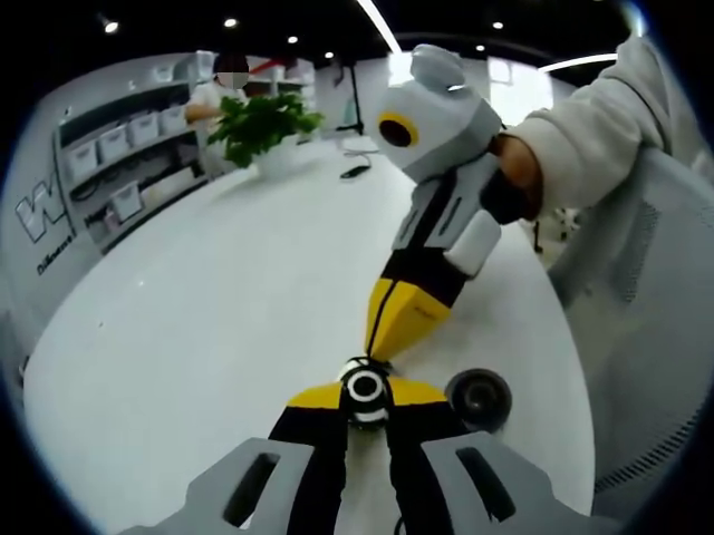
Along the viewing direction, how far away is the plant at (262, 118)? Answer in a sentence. The z-distance from the camera to the plant at (262, 118) is 20.1 in.
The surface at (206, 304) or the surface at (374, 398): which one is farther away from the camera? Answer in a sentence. Checking the surface at (206, 304) against the surface at (374, 398), the farther from the camera turns out to be the surface at (206, 304).
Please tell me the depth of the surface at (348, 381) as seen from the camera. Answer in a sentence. The depth of the surface at (348, 381) is 4.8 in.
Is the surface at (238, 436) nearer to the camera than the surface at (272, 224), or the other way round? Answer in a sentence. Weighing the surface at (272, 224) against the surface at (238, 436) for camera distance, the nearer is the surface at (238, 436).
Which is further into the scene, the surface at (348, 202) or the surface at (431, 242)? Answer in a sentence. For the surface at (348, 202) versus the surface at (431, 242), the deeper object is the surface at (348, 202).
